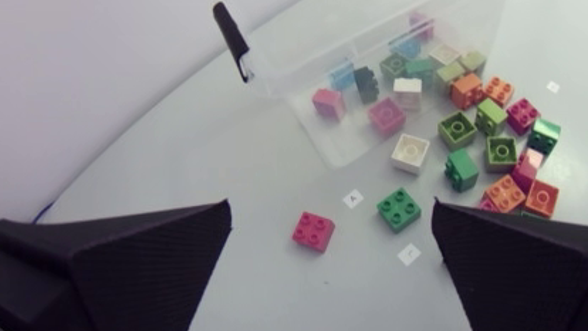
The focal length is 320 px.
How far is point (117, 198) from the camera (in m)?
0.419
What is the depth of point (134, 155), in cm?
46.3
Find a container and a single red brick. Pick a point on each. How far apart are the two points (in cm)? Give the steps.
Container: pixel (317, 0), depth: about 36.8 cm
Single red brick: pixel (313, 232), depth: about 30.3 cm
Gap across the image: about 25.5 cm
Depth gap = 36.8 - 30.3 = 6.5 cm
Total distance = sqrt(gap across the image^2 + depth gap^2) = sqrt(25.5^2 + 6.5^2) = 26.3 cm
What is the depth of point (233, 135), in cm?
42.9
